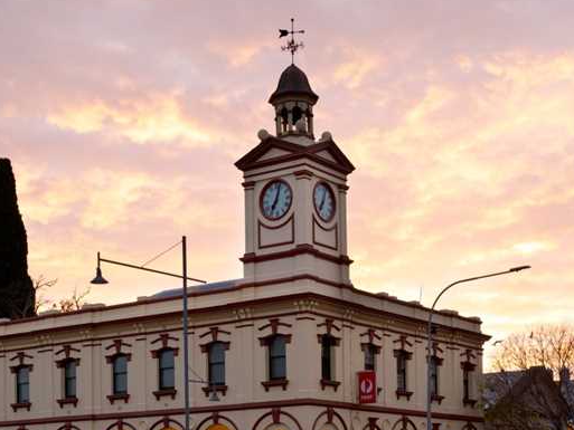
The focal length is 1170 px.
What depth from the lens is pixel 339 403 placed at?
48.6 m

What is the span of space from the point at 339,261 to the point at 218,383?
739 cm

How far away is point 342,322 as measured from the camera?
49.8m

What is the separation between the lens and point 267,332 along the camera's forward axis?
4864 cm

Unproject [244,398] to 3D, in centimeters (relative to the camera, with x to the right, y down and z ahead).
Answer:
(-179, 772, 4908)

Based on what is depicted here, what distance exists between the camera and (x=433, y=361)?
187 ft

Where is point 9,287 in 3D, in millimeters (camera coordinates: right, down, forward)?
(-18189, 4775, 76835)

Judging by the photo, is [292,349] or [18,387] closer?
[292,349]

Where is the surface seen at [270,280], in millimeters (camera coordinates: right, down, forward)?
(-698, 2752, 48702)

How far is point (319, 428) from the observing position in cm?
4764

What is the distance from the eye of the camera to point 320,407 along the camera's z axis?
47.6 m

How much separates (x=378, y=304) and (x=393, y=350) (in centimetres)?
249

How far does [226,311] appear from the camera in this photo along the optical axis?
50.2 m

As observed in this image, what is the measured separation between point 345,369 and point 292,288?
4.53m

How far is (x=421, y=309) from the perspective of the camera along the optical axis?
183ft

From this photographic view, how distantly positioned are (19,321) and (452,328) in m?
21.6

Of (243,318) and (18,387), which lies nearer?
(243,318)

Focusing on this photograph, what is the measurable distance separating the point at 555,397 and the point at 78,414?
22.9m

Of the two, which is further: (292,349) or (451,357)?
(451,357)

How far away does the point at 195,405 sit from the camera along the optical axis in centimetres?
5077

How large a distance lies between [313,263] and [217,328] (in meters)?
5.40
